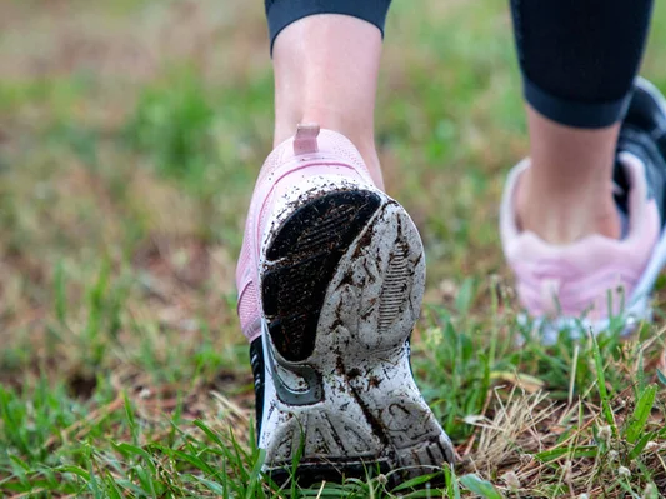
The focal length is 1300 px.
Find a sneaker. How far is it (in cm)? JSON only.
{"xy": [334, 318], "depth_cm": 68.7}
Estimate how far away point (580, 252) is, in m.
0.933
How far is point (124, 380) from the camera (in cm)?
99.8
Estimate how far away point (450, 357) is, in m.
0.867
